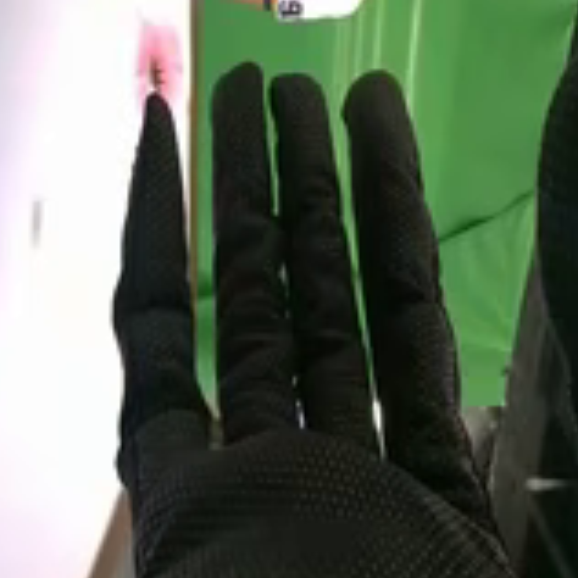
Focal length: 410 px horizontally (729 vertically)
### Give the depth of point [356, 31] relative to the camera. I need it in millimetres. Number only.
1305

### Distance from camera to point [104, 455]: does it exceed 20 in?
No

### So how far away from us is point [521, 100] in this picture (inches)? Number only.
57.2

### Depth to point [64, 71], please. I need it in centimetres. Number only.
21.4

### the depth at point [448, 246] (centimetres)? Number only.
152.9

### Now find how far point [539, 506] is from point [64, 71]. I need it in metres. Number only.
3.679

